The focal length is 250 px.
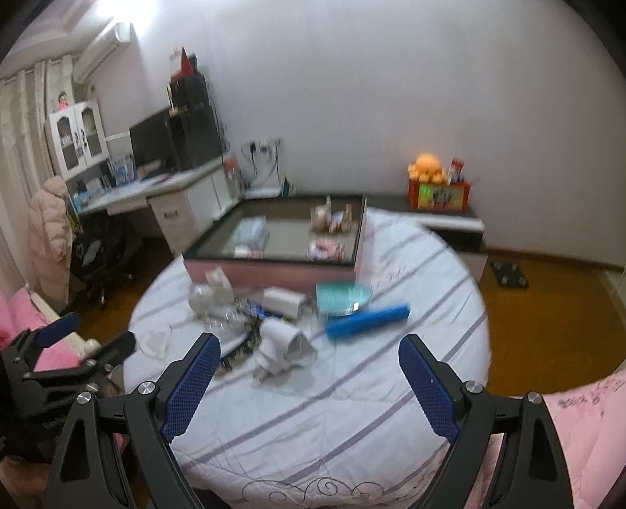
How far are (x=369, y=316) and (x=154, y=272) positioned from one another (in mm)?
2047

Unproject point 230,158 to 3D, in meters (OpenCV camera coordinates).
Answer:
(-0.527, -0.629, 1.457)

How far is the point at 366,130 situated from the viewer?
125.2 cm

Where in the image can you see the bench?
(353, 417)

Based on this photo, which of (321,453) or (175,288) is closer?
(321,453)

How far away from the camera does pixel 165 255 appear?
6.482ft

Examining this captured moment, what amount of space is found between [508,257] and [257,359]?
185.5cm

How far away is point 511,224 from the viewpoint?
4.172 ft

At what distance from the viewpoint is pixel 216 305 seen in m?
0.326

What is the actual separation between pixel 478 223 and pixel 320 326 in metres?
1.151

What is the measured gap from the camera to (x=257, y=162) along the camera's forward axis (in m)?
1.499

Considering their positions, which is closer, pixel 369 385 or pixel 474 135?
pixel 369 385

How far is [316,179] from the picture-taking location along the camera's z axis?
148.8 centimetres

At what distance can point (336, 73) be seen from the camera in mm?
1091

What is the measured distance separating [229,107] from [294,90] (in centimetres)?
43.7

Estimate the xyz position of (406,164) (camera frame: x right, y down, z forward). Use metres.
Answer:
(0.538, -0.528, 1.301)

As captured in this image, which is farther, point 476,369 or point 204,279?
point 204,279

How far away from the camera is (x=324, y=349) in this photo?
0.264 m
